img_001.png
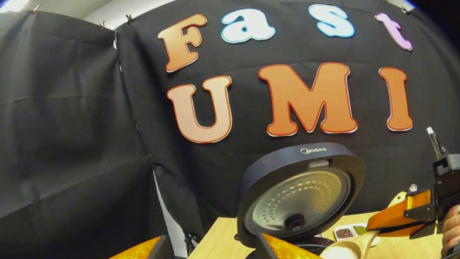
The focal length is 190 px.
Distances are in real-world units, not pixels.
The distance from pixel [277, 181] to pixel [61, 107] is 79.7 cm.
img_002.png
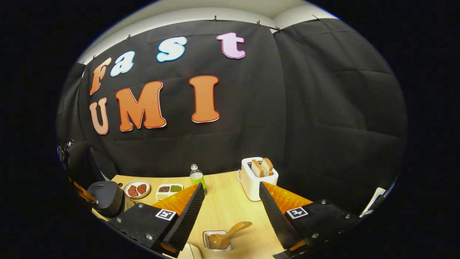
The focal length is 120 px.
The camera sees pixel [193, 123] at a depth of 67.3 cm.
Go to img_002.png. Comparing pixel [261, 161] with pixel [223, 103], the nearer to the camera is pixel [261, 161].
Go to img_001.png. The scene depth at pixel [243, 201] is 23.9 cm.
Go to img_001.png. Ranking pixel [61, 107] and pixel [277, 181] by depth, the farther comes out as pixel [61, 107].
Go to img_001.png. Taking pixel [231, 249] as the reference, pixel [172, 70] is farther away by 37.1 cm.
